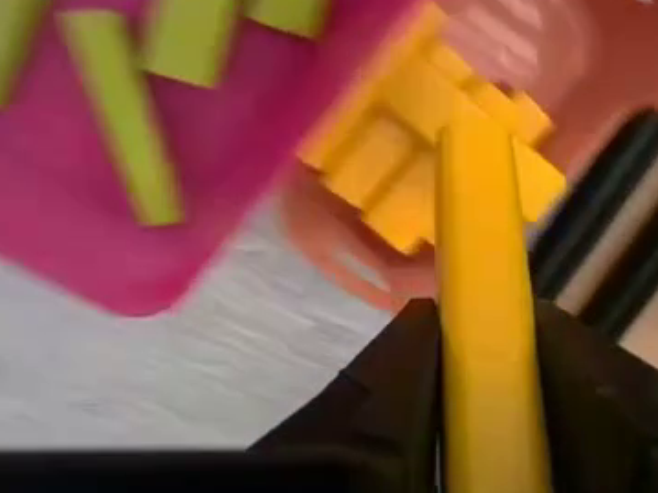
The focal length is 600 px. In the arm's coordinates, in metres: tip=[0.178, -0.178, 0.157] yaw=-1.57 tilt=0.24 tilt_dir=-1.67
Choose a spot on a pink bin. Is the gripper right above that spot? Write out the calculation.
Pink bin: at (54, 230)
Where the gripper would land: (361, 154)
Gap right in the picture ≈ -0.109 m
Gap up in the picture ≈ -0.019 m
Picture right, in the arm's axes = (cos(yaw), sin(yaw)) = (cos(-1.57), sin(-1.57)) = (0.001, -1.000)
Picture up, in the arm's axes = (-sin(yaw), cos(yaw)) = (1.000, 0.001)
Move = gap right × picture right + gap up × picture up = -0.109 × (0.001, -1.000) + (-0.019) × (1.000, 0.001) = (-0.019, 0.109) m
Target = tip + move = (0.178, -0.178) + (-0.019, 0.109) = (0.159, -0.069) m
Distance to move = √((-0.019)² + 0.109²) = 0.111 m
Lined up (within 0.02 m)? 0.111 ≥ 0.02, so no
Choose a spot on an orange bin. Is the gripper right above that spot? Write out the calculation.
Orange bin: at (603, 28)
Where the gripper would land: (361, 154)
Gap right in the picture ≈ 0.108 m
Gap up in the picture ≈ 0.043 m
Picture right, in the arm's axes = (cos(yaw), sin(yaw)) = (cos(-1.57), sin(-1.57)) = (0.001, -1.000)
Picture up, in the arm's axes = (-sin(yaw), cos(yaw)) = (1.000, 0.001)
Move = gap right × picture right + gap up × picture up = 0.108 × (0.001, -1.000) + 0.043 × (1.000, 0.001) = (0.043, -0.108) m
Target = tip + move = (0.178, -0.178) + (0.043, -0.108) = (0.221, -0.286) m
Distance to move = √(0.043² + (-0.108)²) = 0.116 m
Lined up (within 0.02 m)? 0.116 ≥ 0.02, so no
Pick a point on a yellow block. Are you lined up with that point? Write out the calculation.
Yellow block: at (486, 339)
Where the gripper would land: (361, 154)
Gap right in the picture ≈ -0.007 m (measured parallel to the ground, though from here the point appears right of the landing spot)
Gap up in the picture ≈ 0.014 m (measured parallel to the ground, though from here the point appears below the landing spot)
Picture right, in the arm's axes = (cos(yaw), sin(yaw)) = (cos(-1.57), sin(-1.57)) = (0.001, -1.000)
Picture up, in the arm's axes = (-sin(yaw), cos(yaw)) = (1.000, 0.001)
Move = gap right × picture right + gap up × picture up = -0.007 × (0.001, -1.000) + 0.014 × (1.000, 0.001) = (0.014, 0.007) m
Target = tip + move = (0.178, -0.178) + (0.014, 0.007) = (0.192, -0.171) m
Distance to move = √(0.014² + 0.007²) = 0.016 m
Lined up (within 0.02 m)? 0.016 < 0.02, so yes
